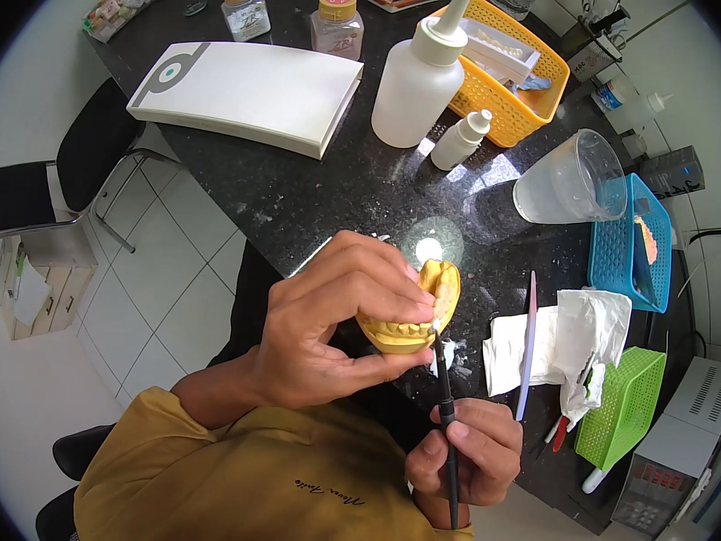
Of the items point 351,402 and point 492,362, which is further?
point 351,402

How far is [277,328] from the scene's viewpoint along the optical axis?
129mm

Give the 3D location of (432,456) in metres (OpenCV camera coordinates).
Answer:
(0.042, 0.107, 0.130)

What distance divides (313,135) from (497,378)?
0.793 ft

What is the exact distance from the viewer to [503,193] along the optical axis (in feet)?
0.720

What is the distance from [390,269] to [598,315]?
0.194 m

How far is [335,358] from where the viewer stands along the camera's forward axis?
15.3cm

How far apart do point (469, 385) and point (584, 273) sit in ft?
0.583

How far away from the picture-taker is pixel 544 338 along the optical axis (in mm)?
218

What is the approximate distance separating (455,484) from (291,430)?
0.260 meters

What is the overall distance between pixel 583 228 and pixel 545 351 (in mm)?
139

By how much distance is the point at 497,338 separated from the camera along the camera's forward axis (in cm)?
20.8

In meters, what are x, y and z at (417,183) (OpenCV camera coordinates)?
(0.045, -0.070, 0.211)

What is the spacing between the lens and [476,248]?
0.702ft

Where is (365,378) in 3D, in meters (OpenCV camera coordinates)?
(0.003, 0.063, 0.152)

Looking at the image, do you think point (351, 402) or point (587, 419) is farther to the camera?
point (351, 402)

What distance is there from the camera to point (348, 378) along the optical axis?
0.152 metres

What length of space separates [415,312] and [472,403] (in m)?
0.079

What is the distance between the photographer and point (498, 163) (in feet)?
0.717

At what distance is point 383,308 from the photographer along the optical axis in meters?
0.127
